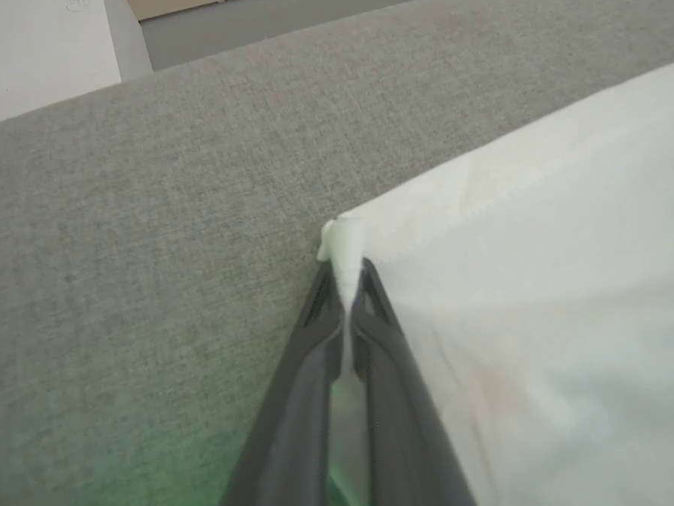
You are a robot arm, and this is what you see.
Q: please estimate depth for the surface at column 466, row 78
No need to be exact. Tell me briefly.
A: Roughly 12 cm from the viewpoint.
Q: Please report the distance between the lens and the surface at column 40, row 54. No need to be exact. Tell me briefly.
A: Around 36 cm.
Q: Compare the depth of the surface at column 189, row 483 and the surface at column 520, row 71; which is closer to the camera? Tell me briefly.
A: The surface at column 189, row 483.
